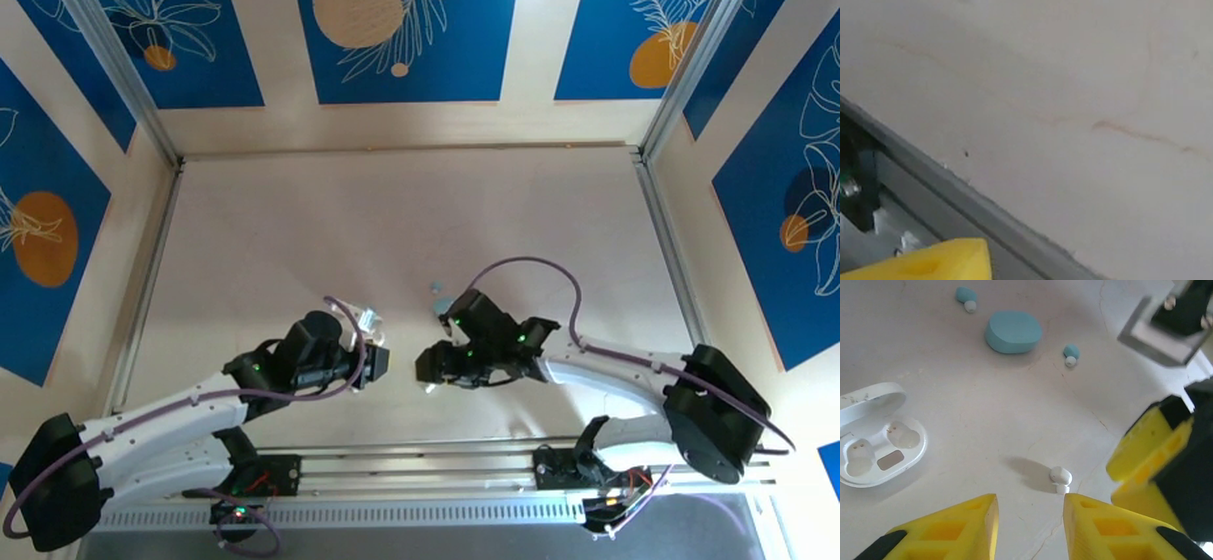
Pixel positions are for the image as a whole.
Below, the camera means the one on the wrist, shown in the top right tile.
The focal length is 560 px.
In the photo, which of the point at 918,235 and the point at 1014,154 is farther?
the point at 918,235

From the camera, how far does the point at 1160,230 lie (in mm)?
185

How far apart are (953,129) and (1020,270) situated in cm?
7.0

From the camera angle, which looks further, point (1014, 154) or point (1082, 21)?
point (1014, 154)

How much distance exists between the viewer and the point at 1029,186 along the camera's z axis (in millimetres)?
233

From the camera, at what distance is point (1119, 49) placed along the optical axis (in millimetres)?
169

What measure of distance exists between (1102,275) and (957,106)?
94mm

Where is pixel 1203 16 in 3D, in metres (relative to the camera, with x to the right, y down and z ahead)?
(0.047, -0.033, 0.142)

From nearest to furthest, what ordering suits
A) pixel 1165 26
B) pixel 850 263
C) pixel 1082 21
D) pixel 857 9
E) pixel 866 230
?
pixel 1165 26 → pixel 1082 21 → pixel 857 9 → pixel 866 230 → pixel 850 263

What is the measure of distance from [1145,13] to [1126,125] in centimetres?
3.9

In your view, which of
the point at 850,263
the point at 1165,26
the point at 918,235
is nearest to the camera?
the point at 1165,26

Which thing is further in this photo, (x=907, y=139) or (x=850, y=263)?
(x=850, y=263)

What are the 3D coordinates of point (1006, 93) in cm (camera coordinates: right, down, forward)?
(-0.7, -1.8, 22.2)

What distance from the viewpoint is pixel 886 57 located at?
0.29 meters

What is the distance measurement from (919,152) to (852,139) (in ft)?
0.19

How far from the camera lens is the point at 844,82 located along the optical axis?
33.5cm

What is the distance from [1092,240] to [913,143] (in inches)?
4.76

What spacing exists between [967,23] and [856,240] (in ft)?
0.75

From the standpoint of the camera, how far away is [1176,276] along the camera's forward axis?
18.8cm

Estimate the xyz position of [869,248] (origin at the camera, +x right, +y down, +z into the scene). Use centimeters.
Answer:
(-9.9, 6.8, 39.2)

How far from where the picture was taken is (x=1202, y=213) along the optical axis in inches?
6.66

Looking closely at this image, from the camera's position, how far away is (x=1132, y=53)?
6.54 inches

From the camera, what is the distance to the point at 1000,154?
24.0 cm
